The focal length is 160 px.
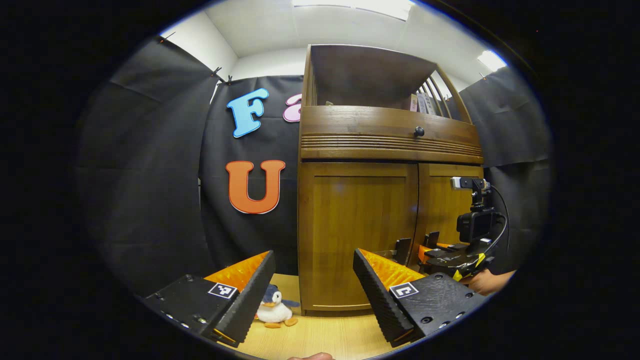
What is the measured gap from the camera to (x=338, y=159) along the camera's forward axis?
1.043 ft

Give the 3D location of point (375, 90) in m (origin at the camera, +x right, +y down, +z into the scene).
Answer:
(0.285, -0.526, 0.649)

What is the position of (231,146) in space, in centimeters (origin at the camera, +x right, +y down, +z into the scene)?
(-43.4, -20.2, 69.6)

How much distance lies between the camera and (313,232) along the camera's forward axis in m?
0.316

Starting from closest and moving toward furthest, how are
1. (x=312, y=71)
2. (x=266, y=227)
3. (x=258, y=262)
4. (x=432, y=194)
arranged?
(x=258, y=262) → (x=432, y=194) → (x=312, y=71) → (x=266, y=227)

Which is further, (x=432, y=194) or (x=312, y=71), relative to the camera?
(x=312, y=71)

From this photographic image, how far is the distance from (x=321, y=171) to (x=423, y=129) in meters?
0.261

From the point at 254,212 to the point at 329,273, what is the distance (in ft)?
1.711

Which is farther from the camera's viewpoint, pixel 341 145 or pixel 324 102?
pixel 324 102

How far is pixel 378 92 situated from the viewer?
0.661m

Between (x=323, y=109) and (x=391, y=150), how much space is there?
0.184 m

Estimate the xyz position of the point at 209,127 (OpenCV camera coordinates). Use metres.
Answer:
(-0.562, -0.319, 0.639)

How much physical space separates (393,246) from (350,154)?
0.832 ft

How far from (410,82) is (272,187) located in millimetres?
910

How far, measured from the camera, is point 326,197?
1.036 ft

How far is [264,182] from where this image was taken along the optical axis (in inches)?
28.75

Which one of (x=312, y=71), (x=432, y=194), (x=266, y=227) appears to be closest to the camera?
(x=432, y=194)

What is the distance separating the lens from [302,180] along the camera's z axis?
1.037 ft

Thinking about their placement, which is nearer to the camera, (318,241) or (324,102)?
(318,241)

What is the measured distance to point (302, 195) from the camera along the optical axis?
0.316 meters

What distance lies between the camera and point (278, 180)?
73.3 centimetres

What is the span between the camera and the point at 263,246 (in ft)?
2.342

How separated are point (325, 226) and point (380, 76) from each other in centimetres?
75.1
